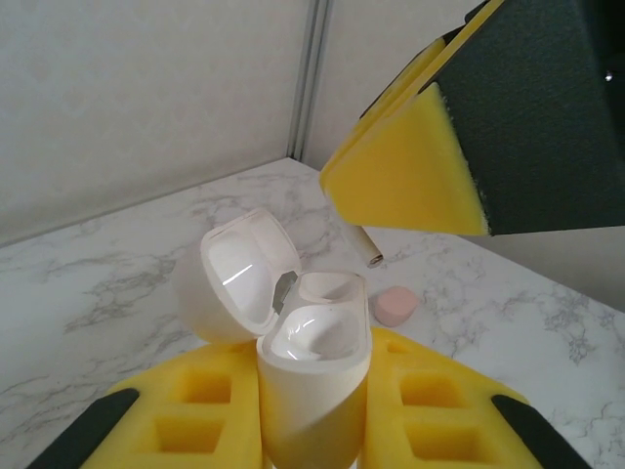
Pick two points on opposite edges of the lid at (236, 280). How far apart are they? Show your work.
Actual size ≈ 2.2 cm
Edges: (212, 229), (262, 334)
Apparent size = √((262 - 212)² + (334 - 229)²) = 116 px
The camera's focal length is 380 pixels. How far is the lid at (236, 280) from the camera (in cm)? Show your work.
Depth = focal length · actual size / apparent size = 380 · 2.2 / 116 = 7.2 cm
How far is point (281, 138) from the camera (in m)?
0.86
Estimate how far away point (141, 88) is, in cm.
52.8
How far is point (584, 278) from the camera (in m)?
0.64
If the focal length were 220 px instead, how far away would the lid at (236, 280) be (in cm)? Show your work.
Depth = focal length · actual size / apparent size = 220 · 2.2 / 116 = 4.2 cm
